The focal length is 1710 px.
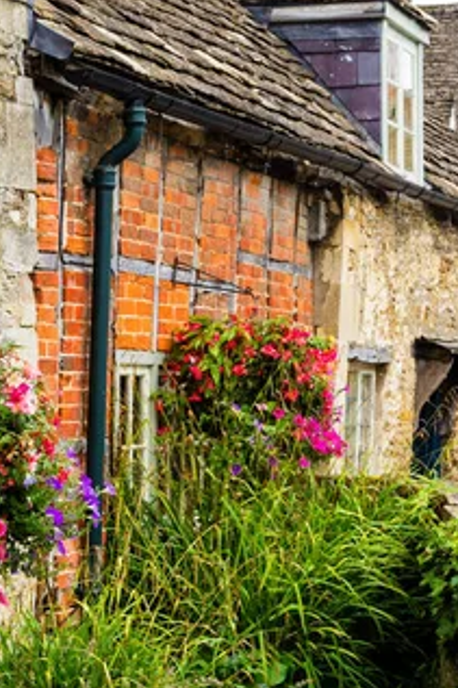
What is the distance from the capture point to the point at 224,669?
8.09 metres

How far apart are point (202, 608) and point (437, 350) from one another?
283 inches

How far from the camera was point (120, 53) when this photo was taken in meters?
9.05

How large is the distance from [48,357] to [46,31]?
1.60 metres

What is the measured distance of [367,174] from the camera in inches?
491

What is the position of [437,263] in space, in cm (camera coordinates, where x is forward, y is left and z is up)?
(1517, -185, 71)

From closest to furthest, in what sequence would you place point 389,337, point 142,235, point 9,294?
1. point 9,294
2. point 142,235
3. point 389,337

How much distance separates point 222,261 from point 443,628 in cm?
399

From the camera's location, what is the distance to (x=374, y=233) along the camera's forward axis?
522 inches

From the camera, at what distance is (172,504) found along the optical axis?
923 cm

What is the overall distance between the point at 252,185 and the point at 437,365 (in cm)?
481

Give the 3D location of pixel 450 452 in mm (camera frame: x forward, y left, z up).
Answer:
(16998, -2189, -1070)

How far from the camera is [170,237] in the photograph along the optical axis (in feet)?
32.6

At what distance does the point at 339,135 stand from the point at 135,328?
3556 millimetres

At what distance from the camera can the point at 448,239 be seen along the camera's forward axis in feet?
50.7

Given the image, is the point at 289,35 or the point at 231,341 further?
the point at 289,35

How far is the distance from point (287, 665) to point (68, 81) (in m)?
3.04

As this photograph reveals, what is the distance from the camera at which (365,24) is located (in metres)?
13.7

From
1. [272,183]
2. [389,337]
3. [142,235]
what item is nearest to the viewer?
[142,235]

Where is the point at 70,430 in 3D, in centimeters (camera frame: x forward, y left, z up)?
(873, 80, -44)

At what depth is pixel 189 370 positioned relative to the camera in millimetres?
9814

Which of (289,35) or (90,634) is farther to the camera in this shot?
(289,35)

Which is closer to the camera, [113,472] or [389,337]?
[113,472]
